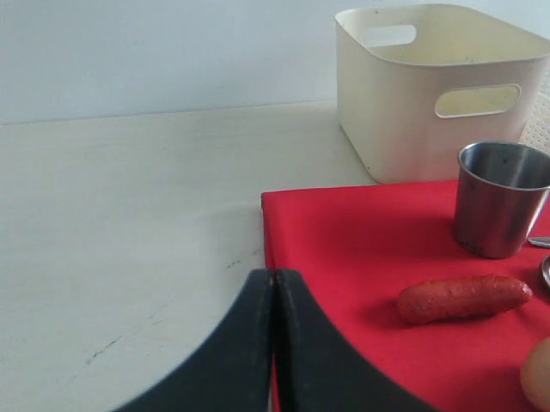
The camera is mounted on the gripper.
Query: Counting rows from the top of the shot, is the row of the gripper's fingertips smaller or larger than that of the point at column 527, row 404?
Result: smaller
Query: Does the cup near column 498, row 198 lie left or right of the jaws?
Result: right
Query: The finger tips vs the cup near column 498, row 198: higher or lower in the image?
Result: lower
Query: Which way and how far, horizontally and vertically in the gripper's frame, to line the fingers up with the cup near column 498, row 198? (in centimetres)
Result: right: 17.9 / down: 5.7
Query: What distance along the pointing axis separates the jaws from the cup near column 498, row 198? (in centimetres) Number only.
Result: 21.7
